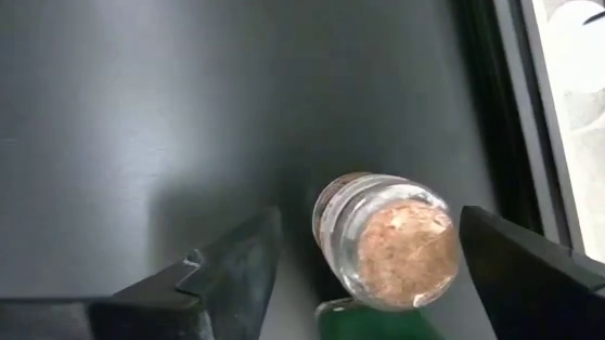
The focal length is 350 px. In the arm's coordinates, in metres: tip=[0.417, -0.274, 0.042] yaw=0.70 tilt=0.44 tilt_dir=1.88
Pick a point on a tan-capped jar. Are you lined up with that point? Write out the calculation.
Tan-capped jar: at (387, 242)
Where the gripper would land: (377, 224)
Error right in the image: about 0.000 m
Error up in the image: about -0.004 m
Image right, in the arm's axes = (cos(yaw), sin(yaw)) = (cos(0.70), sin(0.70)) = (0.765, 0.644)
Image up, in the arm's axes = (-sin(yaw), cos(yaw)) = (-0.644, 0.765)
Move = error right * image right + error up * image up = 0.000 * (0.765, 0.644) + (-0.004) * (-0.644, 0.765) = (0.003, -0.003) m
Target = tip + move = (0.417, -0.274) + (0.003, -0.003) = (0.420, -0.277) m
Length of the move = sqrt(0.003^2 + (-0.003)^2) = 0.004 m
Lined up (within 0.02 m)? 0.004 < 0.02, so yes
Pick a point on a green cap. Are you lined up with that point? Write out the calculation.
Green cap: at (373, 335)
Where the gripper would land: (377, 224)
Error right in the image: about 0.004 m
Error up in the image: about -0.042 m
Image right, in the arm's axes = (cos(yaw), sin(yaw)) = (cos(0.70), sin(0.70)) = (0.765, 0.644)
Image up, in the arm's axes = (-sin(yaw), cos(yaw)) = (-0.644, 0.765)
Move = error right * image right + error up * image up = 0.004 * (0.765, 0.644) + (-0.042) * (-0.644, 0.765) = (0.030, -0.030) m
Target = tip + move = (0.417, -0.274) + (0.030, -0.030) = (0.447, -0.304) m
Length of the move = sqrt(0.030^2 + (-0.030)^2) = 0.042 m
Lined up (within 0.02 m)? 0.042 >= 0.02, so no
